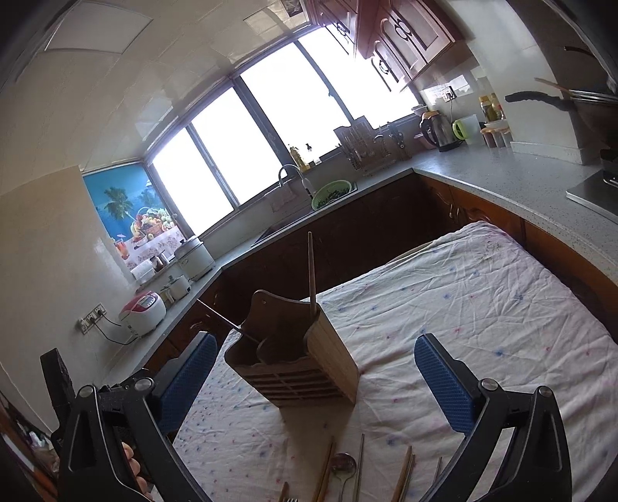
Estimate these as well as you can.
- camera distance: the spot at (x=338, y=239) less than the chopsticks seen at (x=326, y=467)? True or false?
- False.
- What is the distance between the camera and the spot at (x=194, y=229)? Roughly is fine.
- That's 237 cm.
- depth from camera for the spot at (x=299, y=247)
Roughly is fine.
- Approximately 147 cm.
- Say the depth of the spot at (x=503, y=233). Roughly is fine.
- 40 cm, roughly.
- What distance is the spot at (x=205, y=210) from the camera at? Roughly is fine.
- Looks like 226 cm.
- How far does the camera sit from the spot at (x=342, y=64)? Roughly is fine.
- Estimated at 149 cm.
